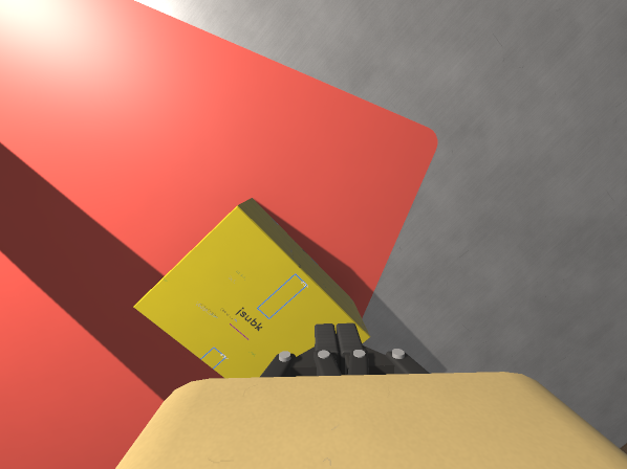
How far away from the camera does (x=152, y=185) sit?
255mm

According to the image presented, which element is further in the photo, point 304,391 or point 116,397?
point 116,397

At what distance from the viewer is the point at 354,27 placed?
0.239m

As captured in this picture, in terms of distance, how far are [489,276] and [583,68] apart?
22.6 cm

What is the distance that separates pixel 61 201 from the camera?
9.92 inches

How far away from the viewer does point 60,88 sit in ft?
0.762

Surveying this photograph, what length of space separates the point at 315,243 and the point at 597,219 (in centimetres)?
32.2

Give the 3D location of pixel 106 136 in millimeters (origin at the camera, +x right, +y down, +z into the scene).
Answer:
(-190, -90, 243)

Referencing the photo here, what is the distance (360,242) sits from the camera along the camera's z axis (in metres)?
0.283

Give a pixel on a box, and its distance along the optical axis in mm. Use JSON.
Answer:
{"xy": [247, 296], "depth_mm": 211}

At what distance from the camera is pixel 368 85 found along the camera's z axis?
25.0cm

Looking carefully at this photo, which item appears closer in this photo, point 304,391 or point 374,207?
point 304,391

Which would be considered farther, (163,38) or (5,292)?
(5,292)

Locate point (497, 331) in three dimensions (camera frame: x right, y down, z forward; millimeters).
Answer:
(228, 120, 321)

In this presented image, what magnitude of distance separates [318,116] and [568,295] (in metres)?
0.365

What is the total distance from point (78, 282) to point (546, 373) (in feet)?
1.874

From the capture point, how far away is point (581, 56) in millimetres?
258

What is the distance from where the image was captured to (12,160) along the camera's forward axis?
24.2cm
